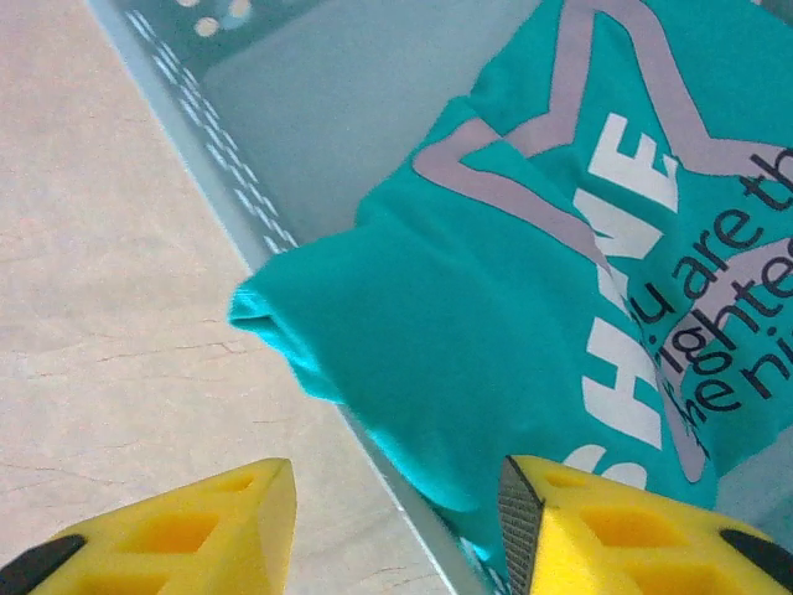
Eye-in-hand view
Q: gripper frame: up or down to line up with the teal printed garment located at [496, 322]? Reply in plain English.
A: In the end effector's frame, the vertical direction toward the teal printed garment located at [496, 322] is up.
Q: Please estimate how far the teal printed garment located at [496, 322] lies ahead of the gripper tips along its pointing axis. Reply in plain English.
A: To be level with the teal printed garment located at [496, 322], the gripper must still advance 1.1 in.
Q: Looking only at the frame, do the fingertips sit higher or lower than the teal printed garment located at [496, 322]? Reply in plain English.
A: The fingertips are lower in the frame.
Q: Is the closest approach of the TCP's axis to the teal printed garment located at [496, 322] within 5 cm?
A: yes
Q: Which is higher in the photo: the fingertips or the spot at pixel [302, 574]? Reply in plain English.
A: The fingertips are higher in the photo.
